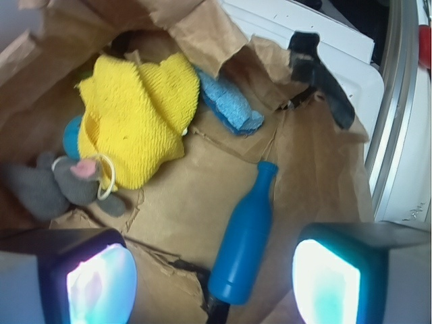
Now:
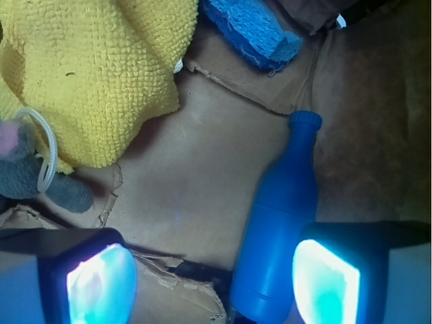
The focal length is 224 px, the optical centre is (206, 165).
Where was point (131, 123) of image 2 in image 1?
[154, 165]
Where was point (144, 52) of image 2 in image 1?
[165, 128]
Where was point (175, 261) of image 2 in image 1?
[173, 258]
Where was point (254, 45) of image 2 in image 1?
[230, 121]
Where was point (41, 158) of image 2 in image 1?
[98, 181]
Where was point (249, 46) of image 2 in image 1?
[227, 122]
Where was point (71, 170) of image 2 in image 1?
[117, 189]
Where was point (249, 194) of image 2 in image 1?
[228, 216]
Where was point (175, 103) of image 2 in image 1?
[181, 153]
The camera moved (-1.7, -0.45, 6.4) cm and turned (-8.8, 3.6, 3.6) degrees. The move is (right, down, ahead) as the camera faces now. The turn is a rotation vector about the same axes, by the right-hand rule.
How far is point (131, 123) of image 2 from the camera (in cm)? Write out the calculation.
Match in image 1: (154, 165)
Lens distortion: small
Corrected for the turn = (154, 165) rotated by (8.8, -3.6, -3.6) degrees = (137, 134)
Parallax in y = 134 - 123 = 11 px
Pixels from centre = 134 - 165 = -31 px
Depth = (focal length * move down - pixels from centre * move ahead) / parallax = (224 * (-0.45) - (-31) * 6.4) / 11 = (-100.8 - (-198.4)) / 11 = 97.6 / 11 = 8.9 cm
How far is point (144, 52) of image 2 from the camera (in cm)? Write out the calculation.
Match in image 1: (165, 128)
Lens distortion: small
Corrected for the turn = (165, 128) rotated by (8.8, -3.6, -3.6) degrees = (145, 94)
Parallax in y = 94 - 52 = 42 px
Pixels from centre = 94 - 165 = -71 px
Depth = (focal length * move down - pixels from centre * move ahead) / parallax = (224 * (-0.45) - (-71) * 6.4) / 42 = (-100.8 - (-454.4)) / 42 = 353.6 / 42 = 8.4 cm
